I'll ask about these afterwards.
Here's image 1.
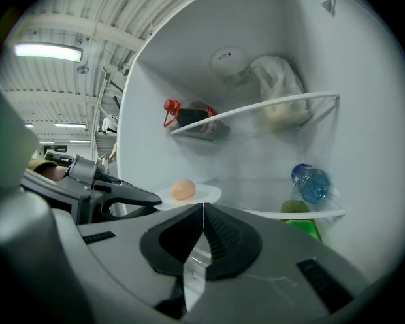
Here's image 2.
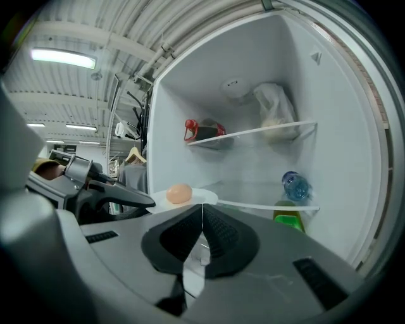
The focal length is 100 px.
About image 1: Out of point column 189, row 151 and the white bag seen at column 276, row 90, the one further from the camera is point column 189, row 151.
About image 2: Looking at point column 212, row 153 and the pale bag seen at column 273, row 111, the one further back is point column 212, row 153.
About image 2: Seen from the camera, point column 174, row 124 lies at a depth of 33 centimeters.
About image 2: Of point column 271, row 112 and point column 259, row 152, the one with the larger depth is point column 259, row 152.
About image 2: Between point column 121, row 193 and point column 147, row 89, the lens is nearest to point column 121, row 193.
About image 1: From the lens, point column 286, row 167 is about 33 centimeters away.
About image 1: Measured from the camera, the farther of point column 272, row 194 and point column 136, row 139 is point column 272, row 194.
